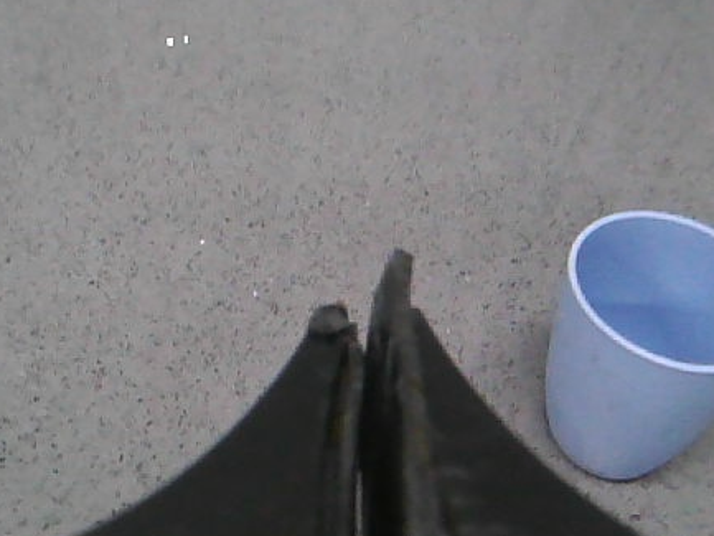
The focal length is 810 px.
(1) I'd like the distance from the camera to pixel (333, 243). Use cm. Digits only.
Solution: 45.6
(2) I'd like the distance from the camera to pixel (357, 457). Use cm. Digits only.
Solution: 9.9
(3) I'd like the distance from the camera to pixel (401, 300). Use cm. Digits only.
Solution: 11.6
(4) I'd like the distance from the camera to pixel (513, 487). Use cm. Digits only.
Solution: 7.4
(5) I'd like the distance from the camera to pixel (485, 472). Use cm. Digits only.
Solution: 7.6
